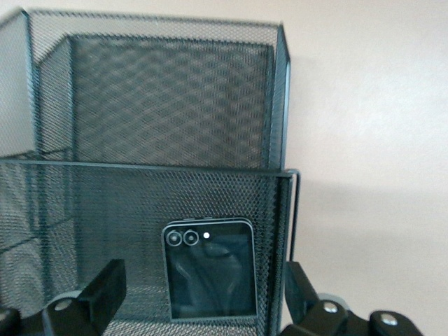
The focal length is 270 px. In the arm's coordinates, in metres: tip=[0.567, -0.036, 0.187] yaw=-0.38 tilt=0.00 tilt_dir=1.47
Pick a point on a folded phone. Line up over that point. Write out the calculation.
Folded phone: pixel (208, 269)
Spot straight below the gripper: (211, 238)
Gap right in the picture ≈ -0.002 m
Gap up in the picture ≈ -0.025 m
Picture right, in the arm's axes = (cos(yaw), sin(yaw)) = (cos(-0.38), sin(-0.38)) = (0.929, -0.371)
Picture up, in the arm's axes = (-sin(yaw), cos(yaw)) = (0.371, 0.929)
Move = gap right × picture right + gap up × picture up = -0.002 × (0.929, -0.371) + (-0.025) × (0.371, 0.929) = (-0.011, -0.022) m
Goal = tip + move = (0.567, -0.036) + (-0.011, -0.022) = (0.556, -0.058) m
Distance to move = √((-0.011)² + (-0.022)²) = 0.025 m
Lined up already (within 0.02 m)? 0.025 ≥ 0.02, so no
